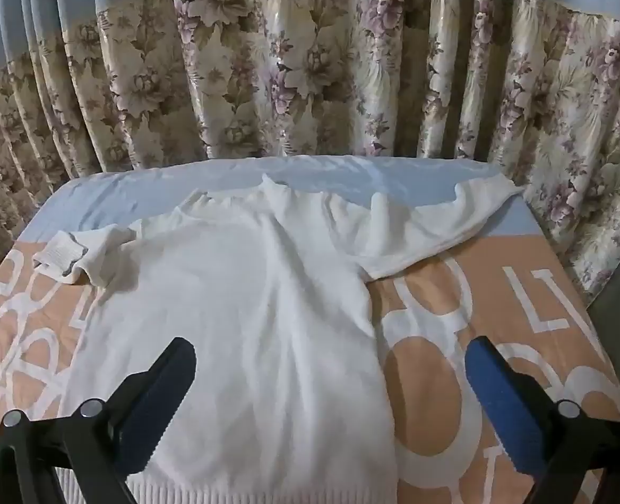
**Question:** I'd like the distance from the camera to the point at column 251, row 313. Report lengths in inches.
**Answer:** 14.6

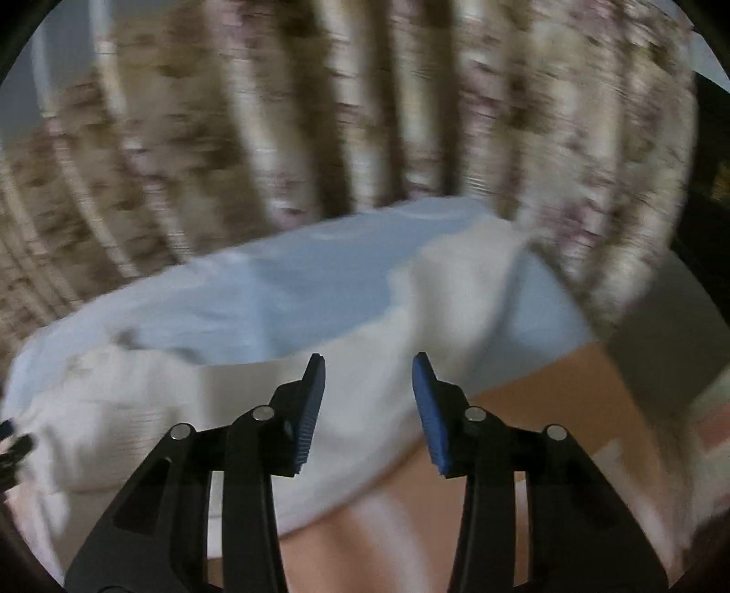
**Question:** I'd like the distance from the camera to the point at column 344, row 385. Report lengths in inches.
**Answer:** 6.9

